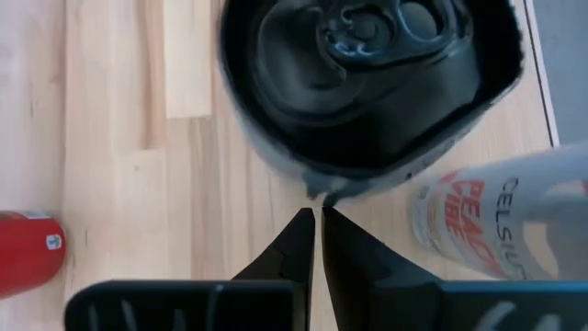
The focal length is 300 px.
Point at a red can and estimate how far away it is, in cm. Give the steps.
Pixel: (28, 253)
Opposite edges: (33, 211), (33, 288)
Size in the image = 288 - 211 = 77 px
Physical size ~ 5.8 cm
Depth = focal length * physical size / size in the image = 300 * 5.8 / 77 = 22.6 cm
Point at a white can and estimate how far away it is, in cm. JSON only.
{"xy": [496, 221], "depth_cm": 10.8}
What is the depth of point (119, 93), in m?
0.268
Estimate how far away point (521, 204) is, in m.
0.097
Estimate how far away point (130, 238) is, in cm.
25.2
